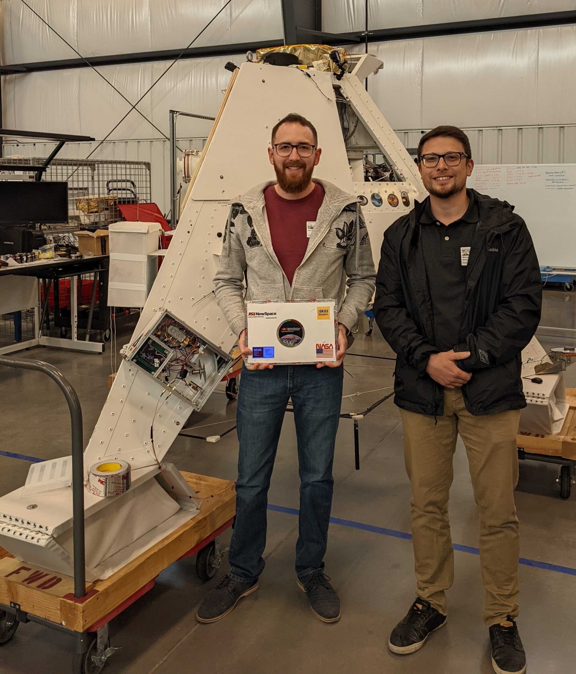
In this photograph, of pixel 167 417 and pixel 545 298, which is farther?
pixel 545 298

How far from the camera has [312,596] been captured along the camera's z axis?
2.78 m

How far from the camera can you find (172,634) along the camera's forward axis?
2.65 meters

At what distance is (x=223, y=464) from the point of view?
4.46 metres

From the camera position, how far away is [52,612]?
2.33m

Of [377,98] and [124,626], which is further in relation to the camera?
[377,98]

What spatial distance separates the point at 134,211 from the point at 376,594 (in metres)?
7.47

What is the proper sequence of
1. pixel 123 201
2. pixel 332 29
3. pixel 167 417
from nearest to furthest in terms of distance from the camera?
pixel 167 417, pixel 123 201, pixel 332 29

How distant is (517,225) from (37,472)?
6.99ft

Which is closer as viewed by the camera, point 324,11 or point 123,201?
point 123,201

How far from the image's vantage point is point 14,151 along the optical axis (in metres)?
15.2

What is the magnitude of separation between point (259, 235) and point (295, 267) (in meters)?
0.19

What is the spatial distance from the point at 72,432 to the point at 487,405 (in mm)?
1447

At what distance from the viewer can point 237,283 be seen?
2.68m

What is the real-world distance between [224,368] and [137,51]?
12938mm

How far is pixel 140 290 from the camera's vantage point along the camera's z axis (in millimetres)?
4676

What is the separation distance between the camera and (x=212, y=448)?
15.6ft

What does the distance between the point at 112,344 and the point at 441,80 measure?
27.1 ft

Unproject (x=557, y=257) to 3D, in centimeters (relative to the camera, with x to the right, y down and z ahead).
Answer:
(476, -140, 1139)

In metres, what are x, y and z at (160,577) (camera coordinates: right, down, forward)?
(-0.60, 1.14, 3.07)

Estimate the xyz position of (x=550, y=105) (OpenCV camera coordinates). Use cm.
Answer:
(463, -409, 1140)

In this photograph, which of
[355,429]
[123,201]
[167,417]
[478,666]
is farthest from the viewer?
[123,201]

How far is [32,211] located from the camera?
24.7 ft
